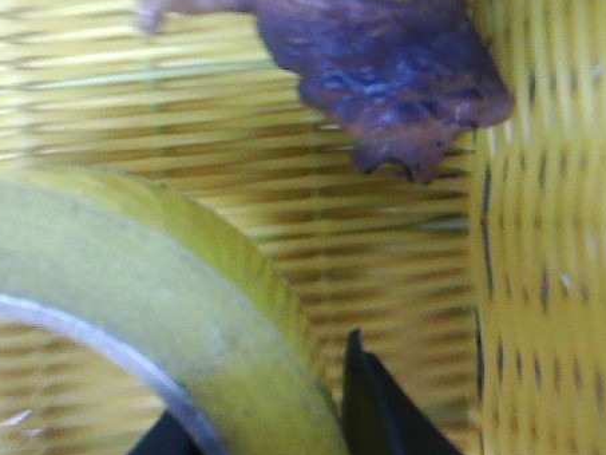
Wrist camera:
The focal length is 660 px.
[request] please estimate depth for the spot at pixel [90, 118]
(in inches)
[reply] 6.5
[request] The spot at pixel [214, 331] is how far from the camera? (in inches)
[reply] 3.3
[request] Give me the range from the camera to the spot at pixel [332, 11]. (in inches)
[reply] 5.0
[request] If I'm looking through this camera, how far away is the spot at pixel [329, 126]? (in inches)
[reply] 6.4
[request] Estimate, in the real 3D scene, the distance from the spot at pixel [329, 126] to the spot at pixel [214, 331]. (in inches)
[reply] 3.5
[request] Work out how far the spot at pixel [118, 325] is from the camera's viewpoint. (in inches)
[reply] 3.3
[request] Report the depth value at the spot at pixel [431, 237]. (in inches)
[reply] 6.4
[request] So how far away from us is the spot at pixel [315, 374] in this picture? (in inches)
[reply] 3.6
